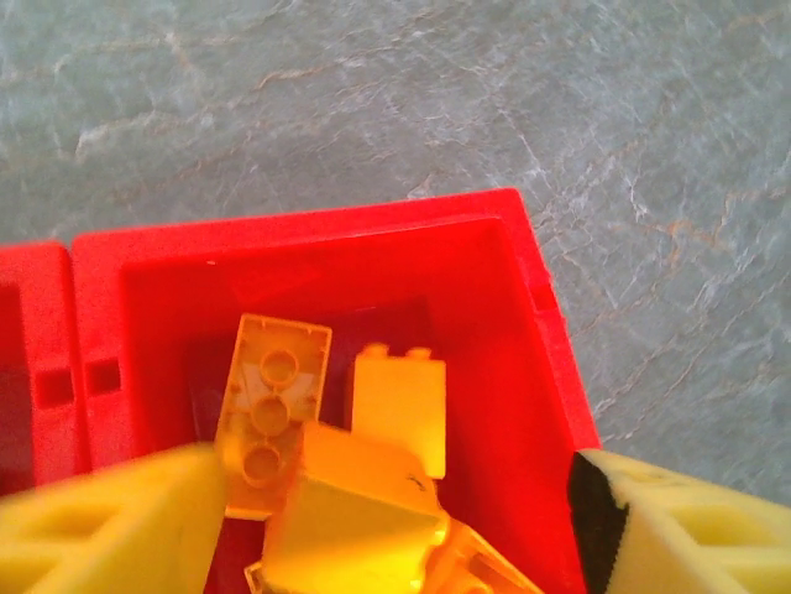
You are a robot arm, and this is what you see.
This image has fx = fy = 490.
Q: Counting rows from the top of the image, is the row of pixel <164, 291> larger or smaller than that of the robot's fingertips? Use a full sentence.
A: The row number is smaller for pixel <164, 291>.
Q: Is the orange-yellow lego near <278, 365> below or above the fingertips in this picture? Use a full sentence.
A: In the picture, the orange-yellow lego near <278, 365> is above the fingertips.
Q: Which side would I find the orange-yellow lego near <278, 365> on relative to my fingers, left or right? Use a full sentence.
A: Compared with the jaws, the orange-yellow lego near <278, 365> is off to the left.
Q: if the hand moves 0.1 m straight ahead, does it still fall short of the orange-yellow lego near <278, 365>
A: No.
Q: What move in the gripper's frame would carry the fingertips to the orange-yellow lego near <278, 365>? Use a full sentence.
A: Measured from the fingertips in the end effector's frame, the orange-yellow lego near <278, 365> lies 0.040 m to the left, 0.021 m down and 0.070 m forward.
